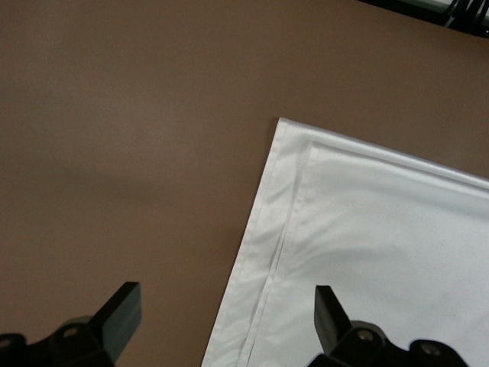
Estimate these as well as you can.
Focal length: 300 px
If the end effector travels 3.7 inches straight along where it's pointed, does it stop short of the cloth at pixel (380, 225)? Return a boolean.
true
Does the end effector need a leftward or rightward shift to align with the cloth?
right
